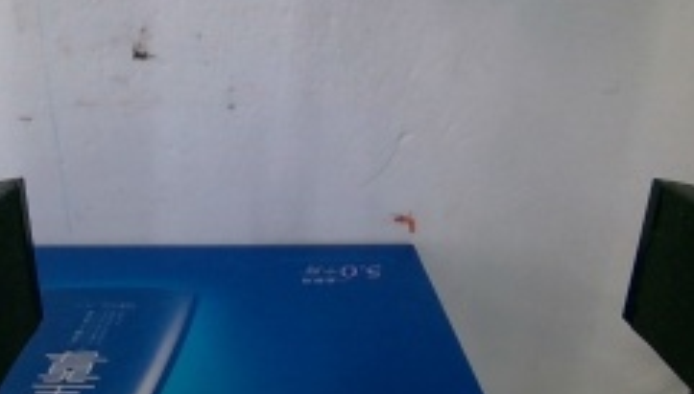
**Question:** Say the depth of the spot at pixel (485, 346). Measure in cm.
**Answer:** 31.2 cm

**Question:** Of the spot at pixel (102, 297) and the box at (243, 389), which lies nearer to the camera?
**Answer:** The box at (243, 389)

**Question:** Give me the range from the camera to the spot at pixel (318, 286). Measure in cm.
**Answer:** 24.5 cm

**Question:** Need depth of the spot at pixel (551, 130) from the camera. Measure in cm.
**Answer:** 28.0 cm

**Question:** Less than 53 cm from the camera: is that where the spot at pixel (580, 90) is?
**Answer:** Yep

**Question:** Checking: how far is the spot at pixel (102, 297) from the spot at pixel (367, 188)? Measure in cm.
**Answer:** 12.0 cm

